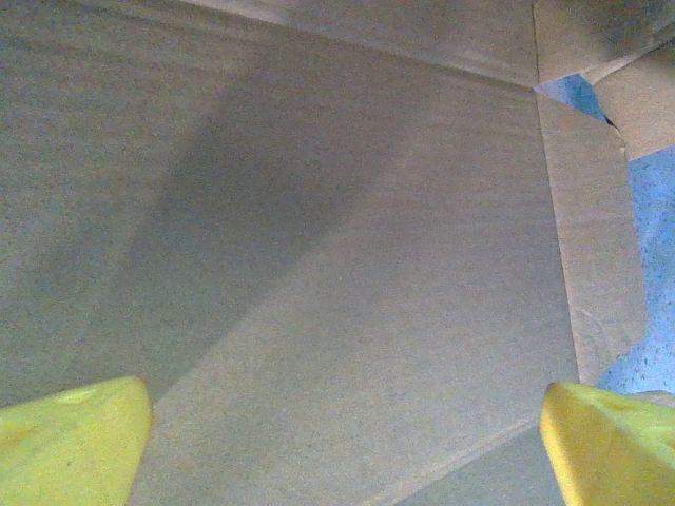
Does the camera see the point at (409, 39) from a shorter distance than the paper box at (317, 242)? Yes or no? no
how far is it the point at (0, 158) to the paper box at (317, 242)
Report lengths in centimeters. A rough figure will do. 8
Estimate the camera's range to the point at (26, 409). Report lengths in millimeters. 74
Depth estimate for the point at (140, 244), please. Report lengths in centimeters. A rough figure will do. 10
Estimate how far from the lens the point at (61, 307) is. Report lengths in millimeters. 92
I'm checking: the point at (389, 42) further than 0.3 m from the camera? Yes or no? no
